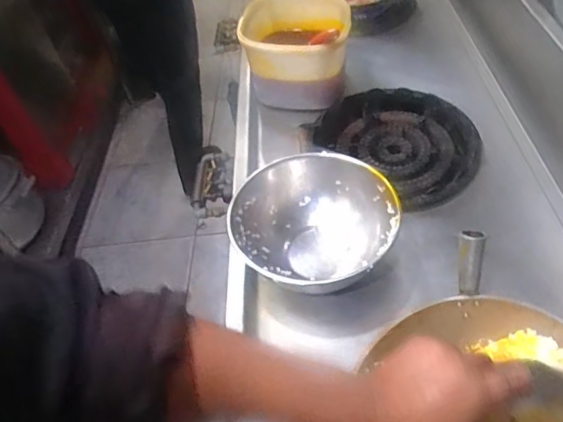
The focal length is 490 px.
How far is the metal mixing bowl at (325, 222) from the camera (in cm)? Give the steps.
Edges: (226, 222), (401, 222)
True size ≈ 27.8 cm
Size in the image = 401 - 226 = 175 px
Distance from the camera = focal length * true size / size in the image = 490 * 27.8 / 175 = 77.8 cm
